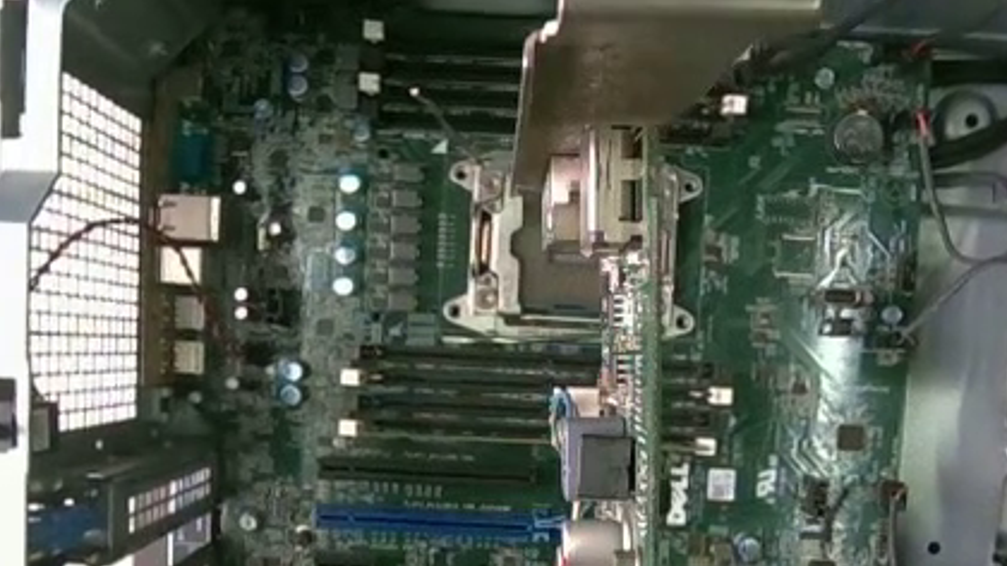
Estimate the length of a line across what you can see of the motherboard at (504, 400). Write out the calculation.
Physical size ≈ 29.9 cm
Edges: (174, 387), (900, 416)
Size in the image = sqrt((900 - 174)^2 + (416 - 387)^2) = 727 px
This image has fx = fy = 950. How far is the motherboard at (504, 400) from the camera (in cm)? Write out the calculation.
Distance from the camera = focal length * physical size / size in the image = 950 * 29.9 / 727 = 39.1 cm
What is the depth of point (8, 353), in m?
0.24
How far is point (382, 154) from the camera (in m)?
0.38
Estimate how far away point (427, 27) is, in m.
0.38
